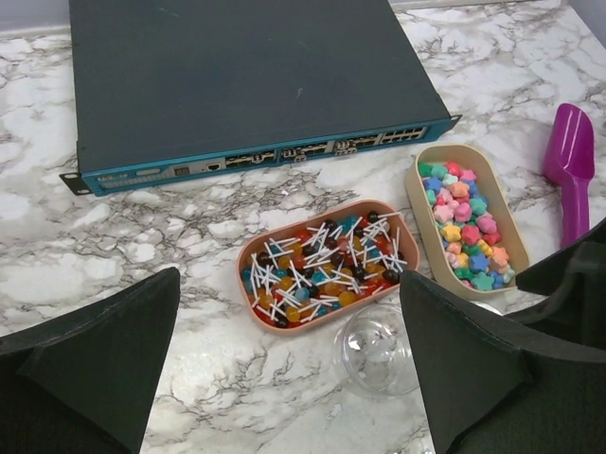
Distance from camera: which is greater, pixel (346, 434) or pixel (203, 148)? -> Pixel (203, 148)
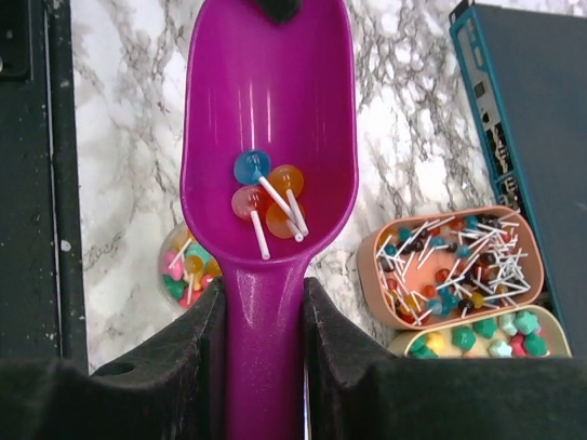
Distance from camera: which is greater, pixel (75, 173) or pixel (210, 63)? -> Pixel (75, 173)
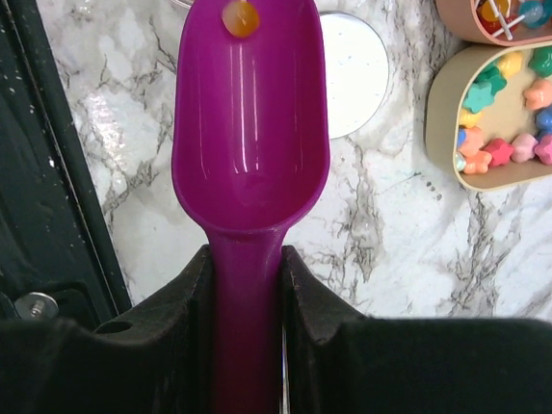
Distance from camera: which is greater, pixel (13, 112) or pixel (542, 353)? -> Pixel (13, 112)
